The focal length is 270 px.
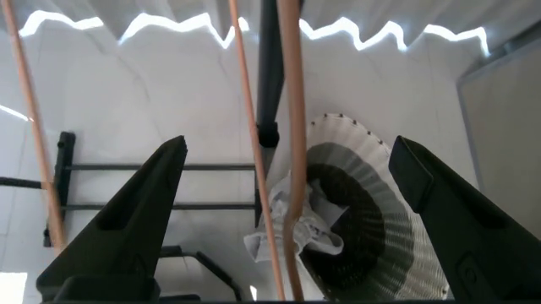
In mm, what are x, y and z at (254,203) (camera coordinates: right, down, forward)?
(-53, 190, 1004)

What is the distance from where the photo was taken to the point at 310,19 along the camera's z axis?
1.075 meters

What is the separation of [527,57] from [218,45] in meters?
1.093

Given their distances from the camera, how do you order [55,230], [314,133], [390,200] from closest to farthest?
[314,133] → [390,200] → [55,230]

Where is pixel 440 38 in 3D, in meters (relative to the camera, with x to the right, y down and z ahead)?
(0.747, -0.493, 1.168)

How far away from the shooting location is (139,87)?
106.2 cm

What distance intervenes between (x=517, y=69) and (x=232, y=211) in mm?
1109

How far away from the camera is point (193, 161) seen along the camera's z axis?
1.024 m

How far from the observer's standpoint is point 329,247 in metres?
0.528

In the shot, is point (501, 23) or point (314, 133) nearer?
point (314, 133)

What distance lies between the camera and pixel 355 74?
1123mm

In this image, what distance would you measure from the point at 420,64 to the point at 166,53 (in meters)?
1.054

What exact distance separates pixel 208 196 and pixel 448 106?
1036 mm

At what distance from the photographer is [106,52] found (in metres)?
1.076

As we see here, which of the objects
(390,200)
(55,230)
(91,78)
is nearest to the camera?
(390,200)

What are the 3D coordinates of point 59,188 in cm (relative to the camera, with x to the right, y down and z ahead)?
(-73.5, 12.9, 95.0)

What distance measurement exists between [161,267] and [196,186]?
306 mm

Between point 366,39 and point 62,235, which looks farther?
point 366,39

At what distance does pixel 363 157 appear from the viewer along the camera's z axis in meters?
0.731

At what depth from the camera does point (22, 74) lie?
1041 millimetres

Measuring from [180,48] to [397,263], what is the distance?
1.073 metres

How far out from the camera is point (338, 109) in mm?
1095
